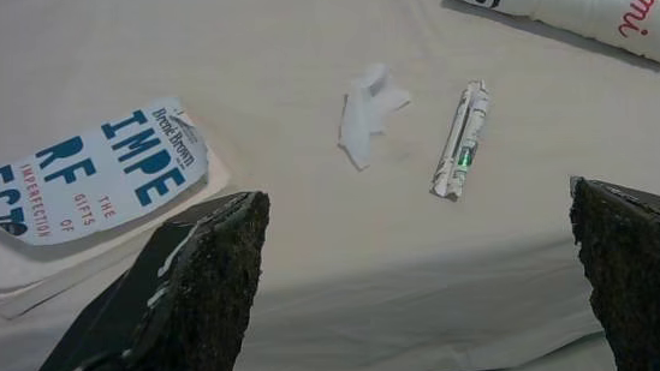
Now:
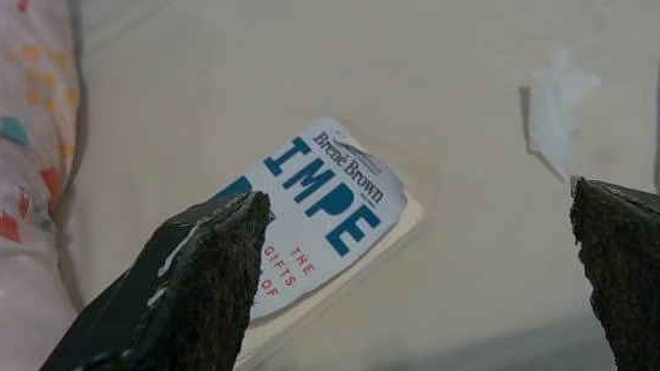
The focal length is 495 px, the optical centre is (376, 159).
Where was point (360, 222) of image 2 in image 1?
[168, 181]
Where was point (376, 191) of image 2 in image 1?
[189, 157]
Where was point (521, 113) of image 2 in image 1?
[339, 114]
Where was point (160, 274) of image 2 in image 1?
on the gripper
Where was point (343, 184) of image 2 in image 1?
[164, 150]
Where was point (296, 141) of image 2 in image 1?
[136, 113]
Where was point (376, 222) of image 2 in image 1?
[181, 181]
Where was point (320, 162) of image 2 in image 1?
[151, 131]
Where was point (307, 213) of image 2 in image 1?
[125, 170]
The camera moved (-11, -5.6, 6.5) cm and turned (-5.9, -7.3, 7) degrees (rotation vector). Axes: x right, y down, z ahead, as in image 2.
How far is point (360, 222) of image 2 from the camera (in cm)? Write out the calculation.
Match in image 1: (168, 181)
Lens distortion: small
Corrected for the turn = (168, 181) rotated by (5.9, 7.3, -7) degrees = (240, 151)
Disparity in x = 240 − 360 = -120 px
Pixels from centre = 240 − 376 = -136 px
Depth = (focal length × move right − pixels from centre × move ahead) ÷ disparity = (495 × (-11) − (-136) × 6.5) ÷ (-120) = (-5445 − (-884)) ÷ (-120) = -4561 ÷ (-120) = 38.0 cm
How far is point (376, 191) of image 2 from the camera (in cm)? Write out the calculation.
Match in image 1: (189, 157)
Lens distortion: small
Corrected for the turn = (189, 157) rotated by (5.9, 7.3, -7) degrees = (256, 125)
Disparity in x = 256 − 376 = -120 px
Pixels from centre = 256 − 376 = -120 px
Depth = (focal length × move right − pixels from centre × move ahead) ÷ disparity = (495 × (-11) − (-120) × 6.5) ÷ (-120) = (-5445 − (-780)) ÷ (-120) = -4665 ÷ (-120) = 38.9 cm
